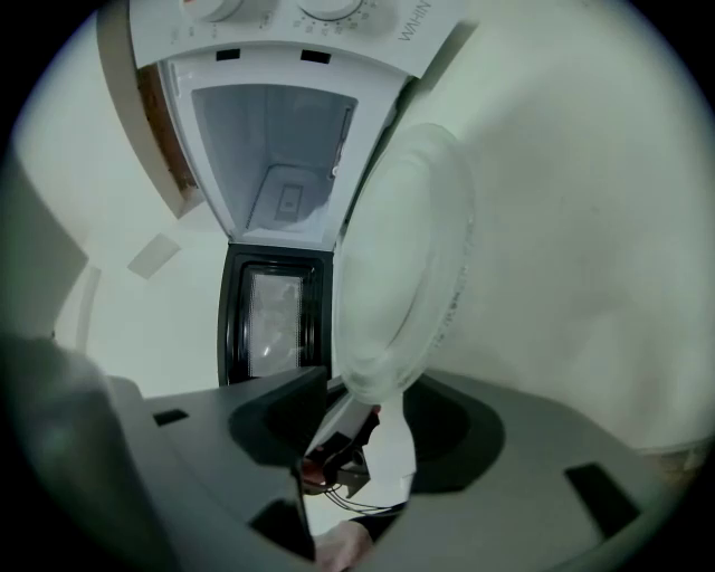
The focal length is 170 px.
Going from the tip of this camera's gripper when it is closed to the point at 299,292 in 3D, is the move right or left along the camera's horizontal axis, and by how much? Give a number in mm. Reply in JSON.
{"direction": "left", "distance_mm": 132}

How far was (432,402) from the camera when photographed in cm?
6.3

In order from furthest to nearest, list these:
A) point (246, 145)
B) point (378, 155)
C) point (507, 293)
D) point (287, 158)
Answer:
point (287, 158) > point (246, 145) > point (378, 155) > point (507, 293)

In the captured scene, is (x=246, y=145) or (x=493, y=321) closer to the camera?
(x=493, y=321)

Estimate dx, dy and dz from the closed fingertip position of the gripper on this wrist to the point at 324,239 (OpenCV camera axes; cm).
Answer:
(-7.8, -14.8, 24.2)

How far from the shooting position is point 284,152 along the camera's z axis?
36.6 centimetres

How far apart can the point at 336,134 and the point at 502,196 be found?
435mm

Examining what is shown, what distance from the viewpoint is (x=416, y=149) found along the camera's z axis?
118mm

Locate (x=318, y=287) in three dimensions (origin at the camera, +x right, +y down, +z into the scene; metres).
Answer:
(-0.097, 0.008, 0.353)

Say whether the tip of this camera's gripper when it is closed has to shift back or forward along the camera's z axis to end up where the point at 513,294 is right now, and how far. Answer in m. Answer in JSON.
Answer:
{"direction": "back", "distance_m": 0.044}

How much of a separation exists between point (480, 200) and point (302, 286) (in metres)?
0.345

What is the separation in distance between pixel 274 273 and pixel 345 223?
7.34 inches

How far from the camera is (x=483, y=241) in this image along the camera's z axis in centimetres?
7.7

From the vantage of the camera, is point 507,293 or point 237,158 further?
point 237,158

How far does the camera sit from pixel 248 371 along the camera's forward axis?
0.923 feet

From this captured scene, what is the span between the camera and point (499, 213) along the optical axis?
0.066m

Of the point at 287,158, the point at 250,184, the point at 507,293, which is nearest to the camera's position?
the point at 507,293

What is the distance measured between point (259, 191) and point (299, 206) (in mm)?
110

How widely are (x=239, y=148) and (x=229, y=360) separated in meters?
0.402

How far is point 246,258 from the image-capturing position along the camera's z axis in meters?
0.311

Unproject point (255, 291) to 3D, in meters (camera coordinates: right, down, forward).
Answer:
(-0.230, 0.015, 0.320)

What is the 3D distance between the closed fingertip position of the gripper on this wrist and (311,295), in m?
0.267

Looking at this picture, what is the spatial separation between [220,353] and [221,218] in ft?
0.841

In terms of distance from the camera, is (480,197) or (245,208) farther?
(245,208)

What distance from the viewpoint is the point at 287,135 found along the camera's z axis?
1.059ft

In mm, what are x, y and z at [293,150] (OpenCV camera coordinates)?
(-193, -363, 366)

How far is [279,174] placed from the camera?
39.3 cm
